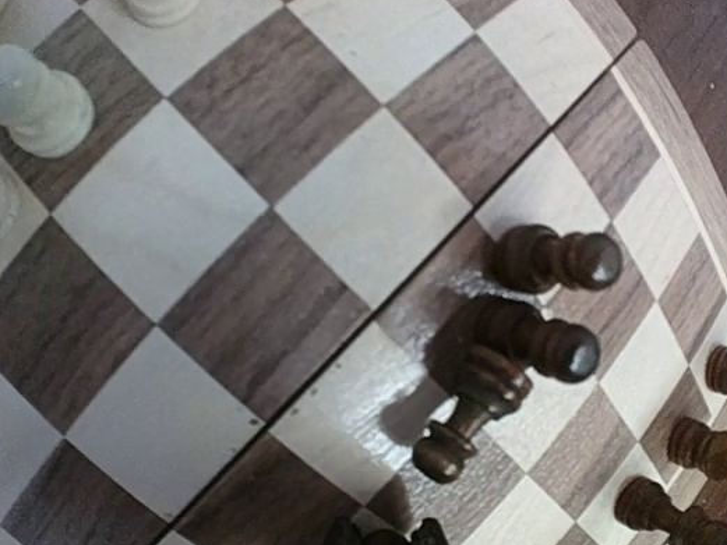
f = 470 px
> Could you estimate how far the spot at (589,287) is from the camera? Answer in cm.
It's roughly 7.7 cm from the lens.
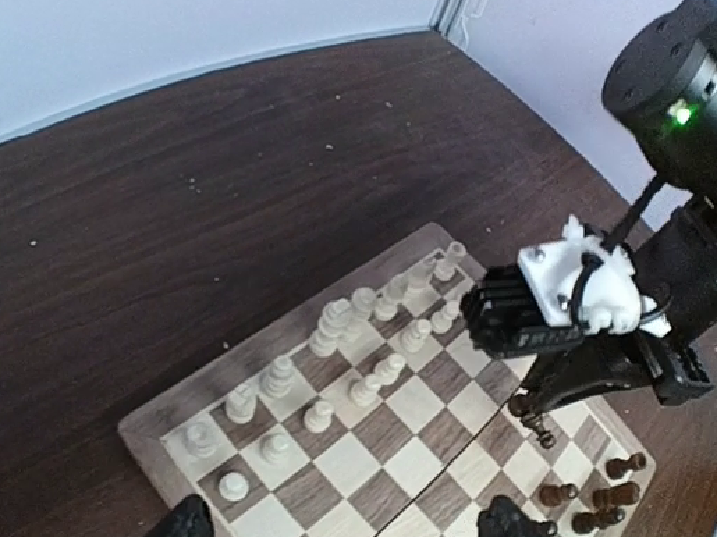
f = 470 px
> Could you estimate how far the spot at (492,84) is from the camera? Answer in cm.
It's roughly 60.7 cm from the lens.
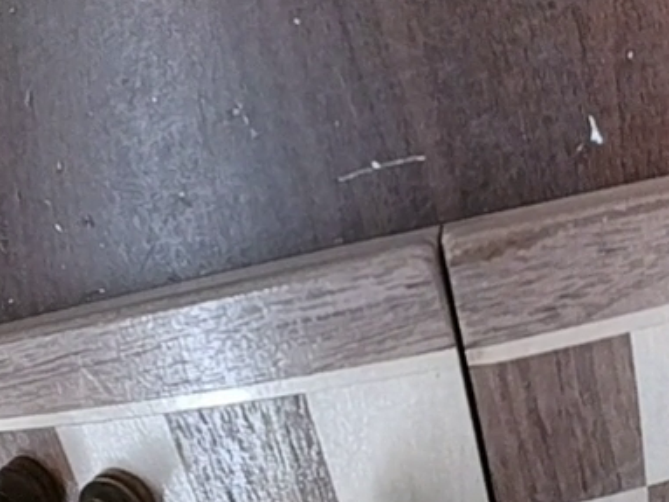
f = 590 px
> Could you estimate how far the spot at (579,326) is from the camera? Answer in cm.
It's roughly 9.0 cm from the lens.
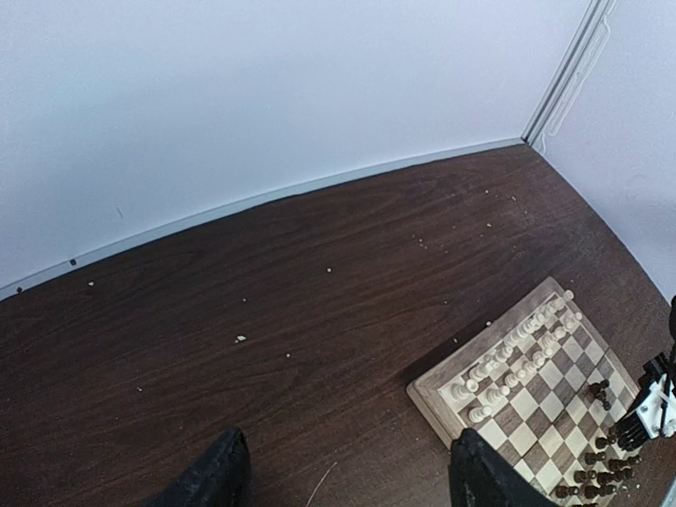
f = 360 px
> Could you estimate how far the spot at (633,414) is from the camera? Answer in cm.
It's roughly 24.4 cm from the lens.
